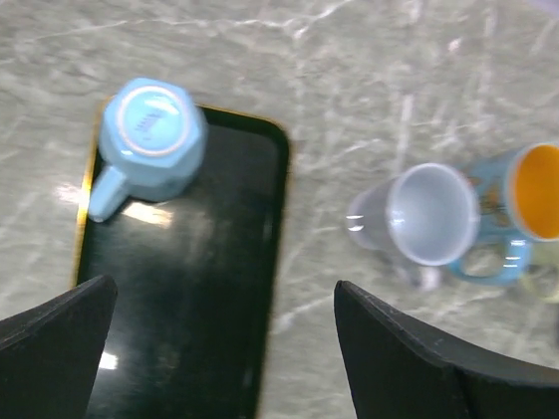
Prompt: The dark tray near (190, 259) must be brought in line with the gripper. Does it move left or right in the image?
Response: right

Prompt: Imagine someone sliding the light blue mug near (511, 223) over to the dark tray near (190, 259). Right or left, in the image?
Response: left

